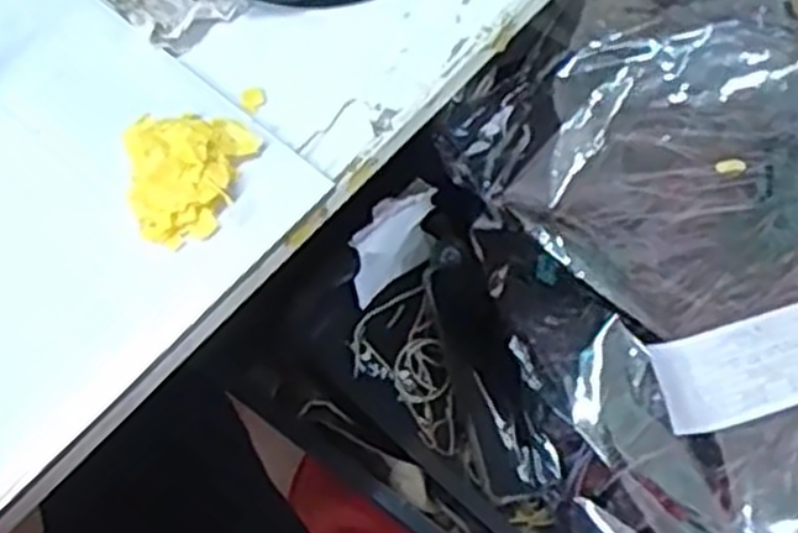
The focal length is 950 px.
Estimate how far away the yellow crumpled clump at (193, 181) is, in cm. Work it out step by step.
Endpoints: (123, 145), (263, 145)
Real size ≈ 5.8 cm
Apparent size = 263 - 123 = 140 px
Distance from the camera = focal length × real size / apparent size = 950 × 5.8 / 140 = 39.4 cm
